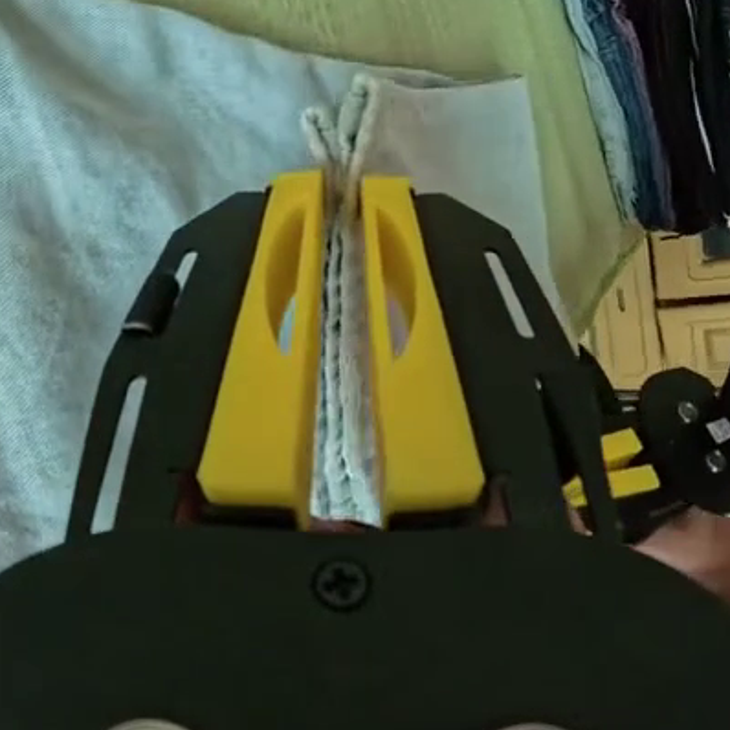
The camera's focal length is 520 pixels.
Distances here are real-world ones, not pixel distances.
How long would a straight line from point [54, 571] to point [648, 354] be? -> 116.7 inches.
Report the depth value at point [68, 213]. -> 9.3 inches.
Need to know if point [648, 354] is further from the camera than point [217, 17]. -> Yes.
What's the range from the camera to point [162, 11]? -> 9.6 inches.
